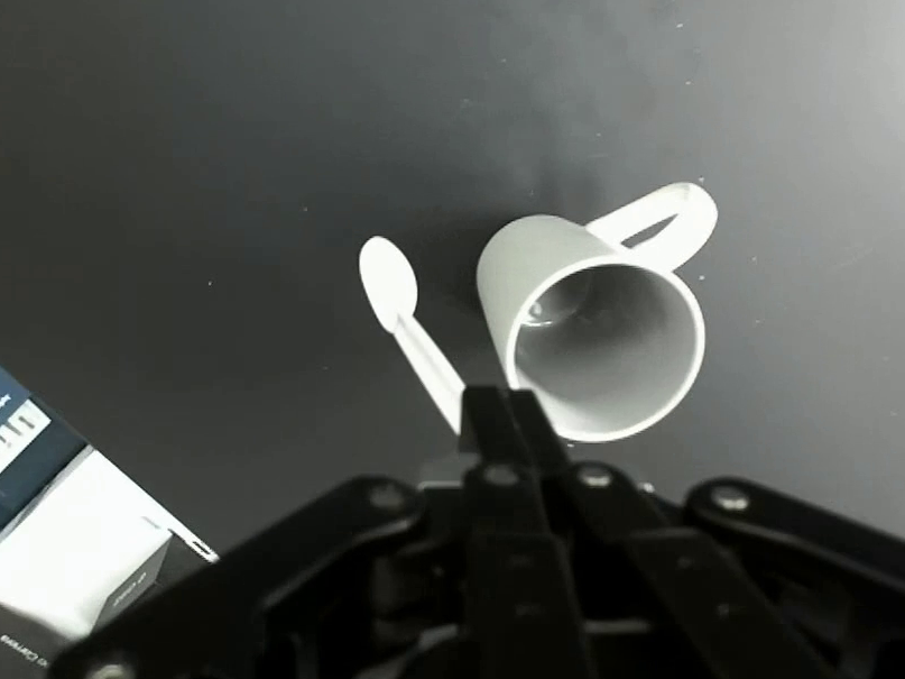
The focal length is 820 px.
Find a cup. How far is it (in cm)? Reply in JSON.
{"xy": [589, 304], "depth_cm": 46.2}
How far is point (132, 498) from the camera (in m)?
0.763
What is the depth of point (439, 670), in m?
0.091
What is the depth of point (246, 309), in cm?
47.5
